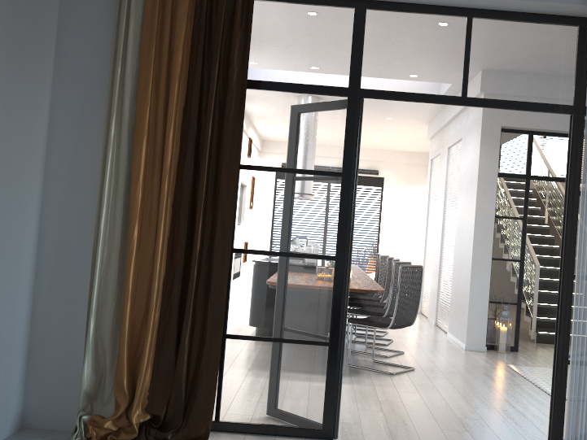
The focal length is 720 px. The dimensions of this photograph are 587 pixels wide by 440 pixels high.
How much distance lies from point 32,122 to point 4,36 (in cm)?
56

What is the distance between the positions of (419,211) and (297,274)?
12810 millimetres

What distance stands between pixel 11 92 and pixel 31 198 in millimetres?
636

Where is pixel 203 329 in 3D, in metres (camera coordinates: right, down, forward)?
(-0.49, 0.61, 4.04)

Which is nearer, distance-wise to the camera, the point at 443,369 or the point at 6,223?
the point at 6,223

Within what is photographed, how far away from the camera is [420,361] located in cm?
746

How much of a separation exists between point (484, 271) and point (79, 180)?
5567 millimetres

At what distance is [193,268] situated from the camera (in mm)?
4047

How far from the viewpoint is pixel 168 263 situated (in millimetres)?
4136

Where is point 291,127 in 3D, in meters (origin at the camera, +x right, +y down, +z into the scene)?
(-0.01, -0.57, 4.43)

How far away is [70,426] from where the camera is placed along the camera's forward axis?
4.22 meters

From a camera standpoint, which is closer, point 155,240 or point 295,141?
point 155,240

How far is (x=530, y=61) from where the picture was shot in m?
4.38

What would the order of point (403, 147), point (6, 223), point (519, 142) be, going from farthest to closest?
1. point (403, 147)
2. point (519, 142)
3. point (6, 223)

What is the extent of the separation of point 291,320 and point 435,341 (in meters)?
5.03

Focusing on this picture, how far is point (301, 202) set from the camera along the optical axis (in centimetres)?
442

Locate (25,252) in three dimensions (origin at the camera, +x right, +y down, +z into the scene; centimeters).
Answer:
(-148, 18, 409)

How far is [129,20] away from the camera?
166 inches

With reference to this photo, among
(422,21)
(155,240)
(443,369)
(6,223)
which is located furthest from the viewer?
(443,369)

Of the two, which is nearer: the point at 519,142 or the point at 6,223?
the point at 6,223

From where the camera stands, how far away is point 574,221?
4.34 m

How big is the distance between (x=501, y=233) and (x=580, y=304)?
15.4 ft

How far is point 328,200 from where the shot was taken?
4.41 meters
